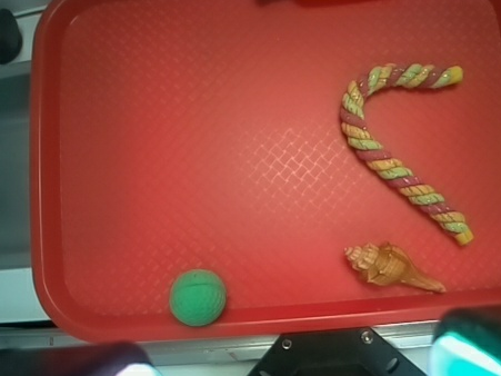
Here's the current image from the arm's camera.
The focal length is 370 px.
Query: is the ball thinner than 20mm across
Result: No.
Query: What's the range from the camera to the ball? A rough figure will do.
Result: 239mm.
